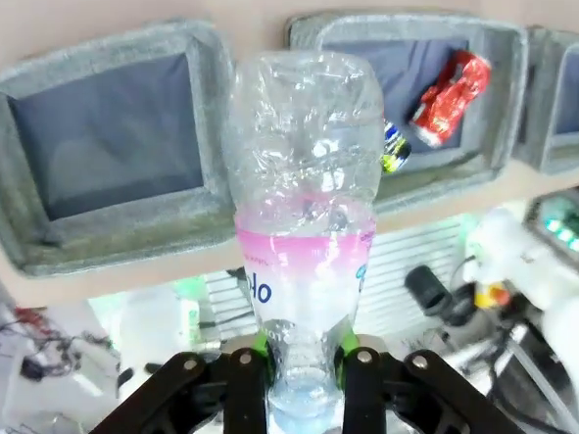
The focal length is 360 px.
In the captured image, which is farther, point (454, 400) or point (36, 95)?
point (36, 95)

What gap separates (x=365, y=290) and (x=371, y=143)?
74.9 centimetres

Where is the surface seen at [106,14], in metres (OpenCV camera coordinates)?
(-0.183, -0.205, 0.282)

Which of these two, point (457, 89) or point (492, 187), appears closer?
point (457, 89)

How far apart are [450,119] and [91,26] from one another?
0.418 m

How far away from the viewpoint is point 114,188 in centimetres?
38.1

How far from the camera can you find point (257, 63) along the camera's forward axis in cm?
9.4

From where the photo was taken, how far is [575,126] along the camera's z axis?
0.525 metres

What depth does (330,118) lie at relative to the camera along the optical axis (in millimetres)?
92

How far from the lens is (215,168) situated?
1.308 ft

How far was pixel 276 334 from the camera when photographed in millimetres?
111

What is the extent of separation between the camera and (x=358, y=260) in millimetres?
103

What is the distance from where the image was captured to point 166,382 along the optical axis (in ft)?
0.302

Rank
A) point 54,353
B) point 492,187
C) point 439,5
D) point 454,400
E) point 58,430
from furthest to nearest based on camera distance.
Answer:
1. point 58,430
2. point 54,353
3. point 492,187
4. point 439,5
5. point 454,400

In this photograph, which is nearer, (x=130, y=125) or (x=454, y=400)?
(x=454, y=400)

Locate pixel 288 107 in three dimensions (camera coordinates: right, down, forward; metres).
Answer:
(0.000, -0.029, 0.092)

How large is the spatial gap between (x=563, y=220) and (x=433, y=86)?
7.798 ft

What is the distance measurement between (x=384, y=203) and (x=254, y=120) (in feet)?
1.118

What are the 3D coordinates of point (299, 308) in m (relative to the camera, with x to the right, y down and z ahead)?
(0.003, 0.027, 0.105)

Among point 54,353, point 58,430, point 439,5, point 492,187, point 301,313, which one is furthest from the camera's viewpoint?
point 58,430

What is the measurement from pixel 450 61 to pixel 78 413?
2820mm

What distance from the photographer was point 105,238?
0.397 metres

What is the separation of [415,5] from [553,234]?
7.994 feet
